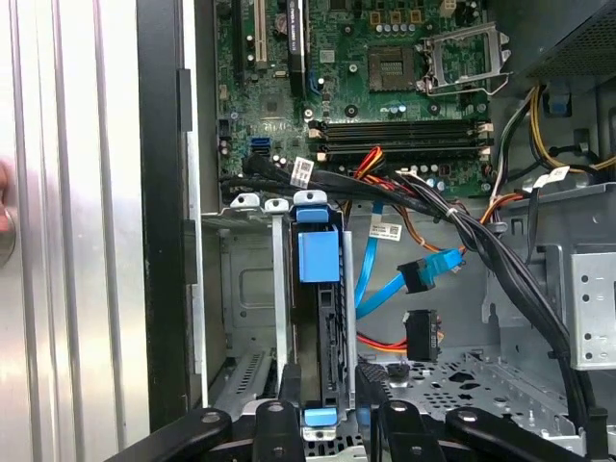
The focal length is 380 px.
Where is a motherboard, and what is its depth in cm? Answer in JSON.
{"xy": [321, 82], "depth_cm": 33.3}
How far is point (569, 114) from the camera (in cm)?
35.4
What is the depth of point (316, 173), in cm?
26.8
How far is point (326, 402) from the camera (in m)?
0.20
